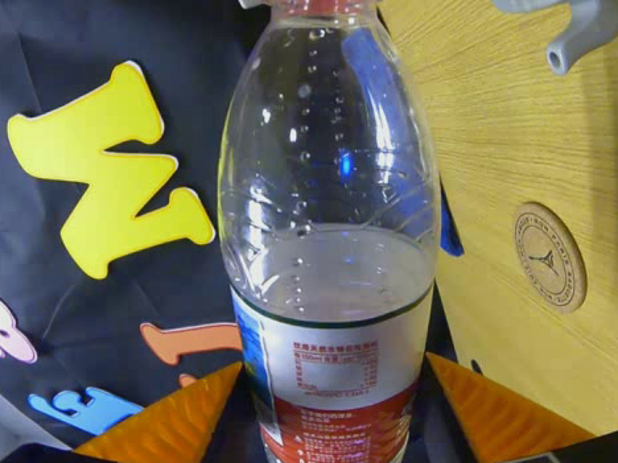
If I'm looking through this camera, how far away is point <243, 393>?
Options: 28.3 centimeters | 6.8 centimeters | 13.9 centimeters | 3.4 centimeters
13.9 centimeters

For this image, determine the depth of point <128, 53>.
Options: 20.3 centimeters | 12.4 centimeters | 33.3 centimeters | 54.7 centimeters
54.7 centimeters

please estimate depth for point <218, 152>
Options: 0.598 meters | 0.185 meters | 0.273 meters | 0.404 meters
0.598 meters

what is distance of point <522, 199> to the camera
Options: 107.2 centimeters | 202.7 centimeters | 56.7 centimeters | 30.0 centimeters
30.0 centimeters

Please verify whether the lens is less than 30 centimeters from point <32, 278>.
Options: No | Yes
No

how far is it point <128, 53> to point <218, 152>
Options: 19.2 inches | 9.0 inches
9.0 inches

